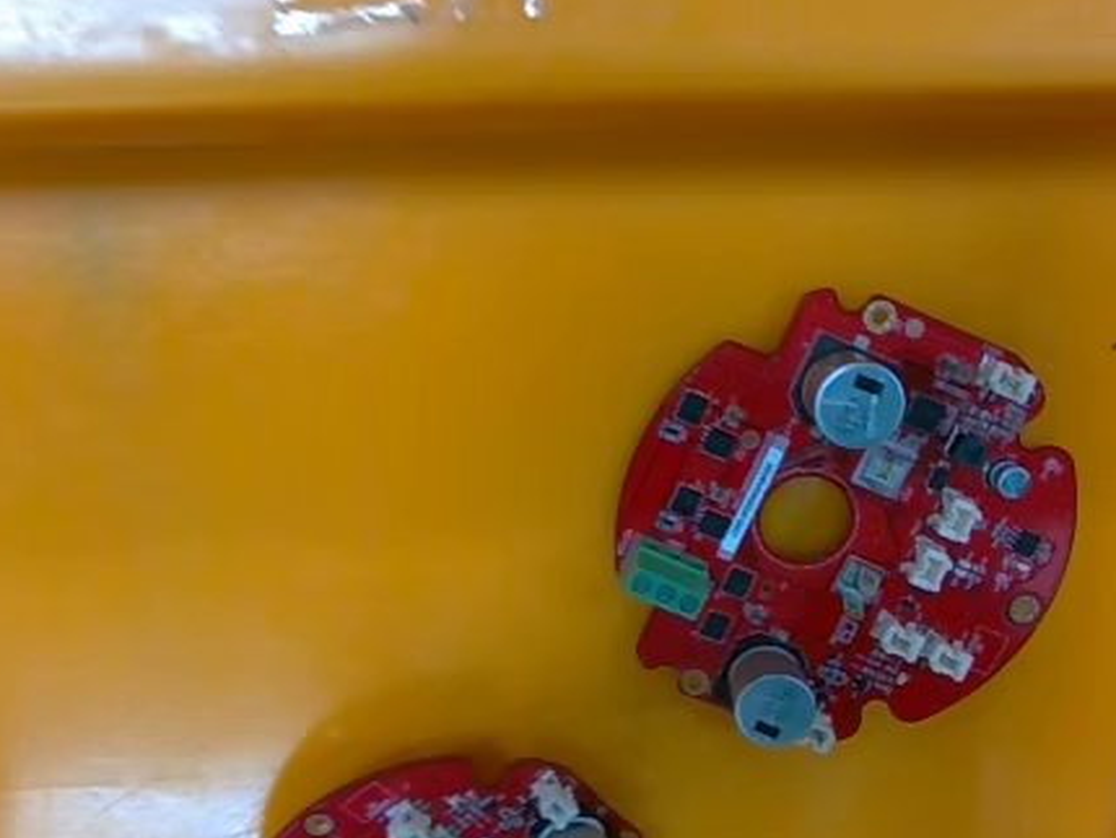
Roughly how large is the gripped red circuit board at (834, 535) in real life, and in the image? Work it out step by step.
Actual span ≈ 9.0 cm
Edge pixels: (718, 702), (973, 339)
Span in the image = √((973 − 718)² + (702 − 339)²) = 444 px
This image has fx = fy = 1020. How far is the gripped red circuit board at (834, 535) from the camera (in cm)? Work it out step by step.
Depth = focal length × actual span / span in the image = 1020 × 9.0 / 444 = 20.7 cm
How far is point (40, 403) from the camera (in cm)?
19.6
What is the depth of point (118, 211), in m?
0.184
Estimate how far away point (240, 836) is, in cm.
23.4
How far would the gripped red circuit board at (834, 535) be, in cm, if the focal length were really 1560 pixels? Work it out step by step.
Depth = focal length × actual span / span in the image = 1560 × 9.0 / 444 = 31.6 cm
